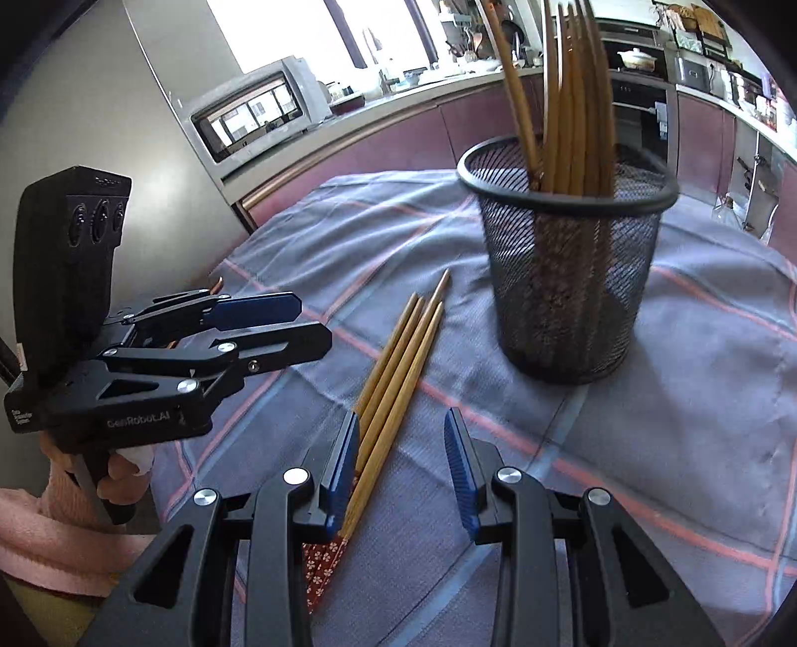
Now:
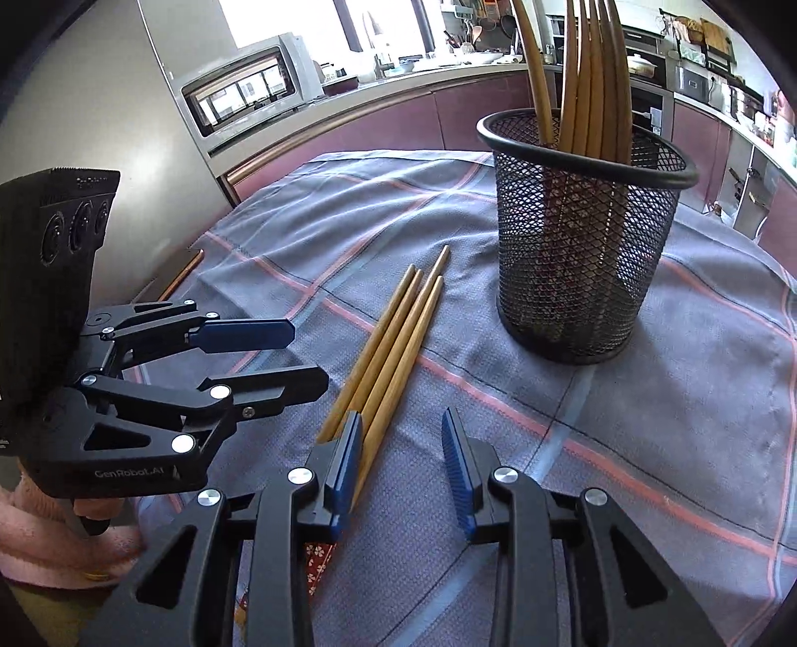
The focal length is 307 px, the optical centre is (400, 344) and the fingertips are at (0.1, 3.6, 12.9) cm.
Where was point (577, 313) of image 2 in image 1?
[567, 338]
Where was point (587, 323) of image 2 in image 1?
[577, 346]
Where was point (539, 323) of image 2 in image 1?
[532, 348]
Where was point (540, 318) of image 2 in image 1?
[532, 343]
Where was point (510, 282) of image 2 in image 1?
[503, 308]
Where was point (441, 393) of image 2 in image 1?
[441, 416]
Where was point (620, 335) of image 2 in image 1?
[613, 355]
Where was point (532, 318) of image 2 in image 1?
[525, 343]
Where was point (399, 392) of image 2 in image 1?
[401, 414]
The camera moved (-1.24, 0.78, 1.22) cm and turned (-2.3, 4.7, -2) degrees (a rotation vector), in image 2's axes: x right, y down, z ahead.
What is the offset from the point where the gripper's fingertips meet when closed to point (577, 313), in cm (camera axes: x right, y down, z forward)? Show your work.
Match in image 1: (567, 338)
Lens distortion: too large to triangulate
Depth ≈ 11.1 cm
Right of the camera ≈ 7.3 cm
Down from the camera ≈ -1.3 cm
Offset = (right, down, depth) - fingertips = (7.3, -1.3, 11.1) - (0.1, 3.6, 12.9) = (7.2, -4.9, -1.8) cm
Between the fingers? no
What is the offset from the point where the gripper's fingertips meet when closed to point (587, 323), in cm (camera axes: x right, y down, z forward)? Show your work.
Match in image 1: (577, 346)
Lens distortion: too large to triangulate
Depth ≈ 11.2 cm
Right of the camera ≈ 7.9 cm
Down from the camera ≈ -0.9 cm
Offset = (right, down, depth) - fingertips = (7.9, -0.9, 11.2) - (0.1, 3.6, 12.9) = (7.8, -4.5, -1.7) cm
Between the fingers? no
